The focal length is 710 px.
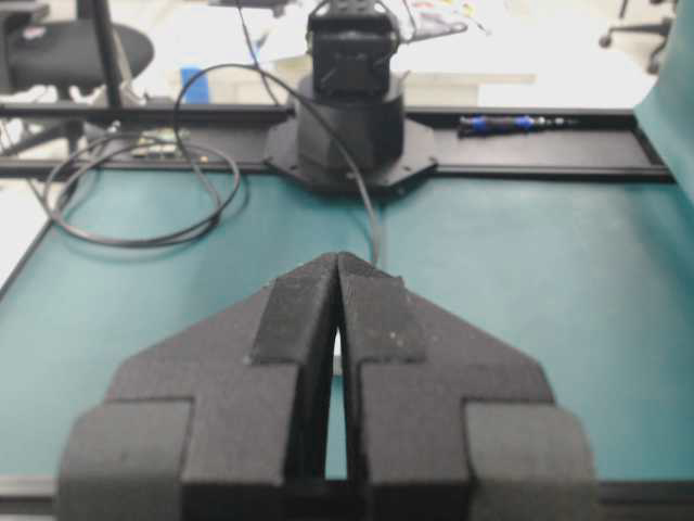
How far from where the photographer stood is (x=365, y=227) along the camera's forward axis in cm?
74.2

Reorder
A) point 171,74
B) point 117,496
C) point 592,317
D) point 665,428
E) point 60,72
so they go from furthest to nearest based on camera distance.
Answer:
point 60,72, point 171,74, point 592,317, point 665,428, point 117,496

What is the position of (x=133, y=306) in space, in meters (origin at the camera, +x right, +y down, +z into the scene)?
(-0.183, 0.032, 0.616)

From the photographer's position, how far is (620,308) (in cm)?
62.4

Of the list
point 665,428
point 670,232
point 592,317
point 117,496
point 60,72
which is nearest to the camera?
point 117,496

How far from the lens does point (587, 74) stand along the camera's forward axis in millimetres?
3262

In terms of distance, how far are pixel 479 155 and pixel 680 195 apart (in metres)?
0.238

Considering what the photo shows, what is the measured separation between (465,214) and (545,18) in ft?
12.499

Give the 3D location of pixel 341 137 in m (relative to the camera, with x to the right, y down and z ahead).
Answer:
(-0.002, -0.145, 0.765)

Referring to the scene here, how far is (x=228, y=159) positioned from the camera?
0.854m

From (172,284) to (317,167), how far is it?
0.803 feet

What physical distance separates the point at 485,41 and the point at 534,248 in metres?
0.832

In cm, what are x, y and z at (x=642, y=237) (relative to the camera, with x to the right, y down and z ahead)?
(31.2, -3.5, 73.3)

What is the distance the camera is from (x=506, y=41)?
4.646ft

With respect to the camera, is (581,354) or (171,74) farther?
(171,74)

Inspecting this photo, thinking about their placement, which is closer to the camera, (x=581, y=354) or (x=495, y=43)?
(x=581, y=354)

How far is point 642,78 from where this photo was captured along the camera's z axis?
3.229 metres

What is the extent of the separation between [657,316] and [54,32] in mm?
1897

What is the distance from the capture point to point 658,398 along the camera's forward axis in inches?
20.76

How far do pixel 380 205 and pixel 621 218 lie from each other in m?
0.263

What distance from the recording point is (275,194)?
2.631ft

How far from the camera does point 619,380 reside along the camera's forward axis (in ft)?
1.787

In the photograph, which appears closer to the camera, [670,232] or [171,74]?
[670,232]
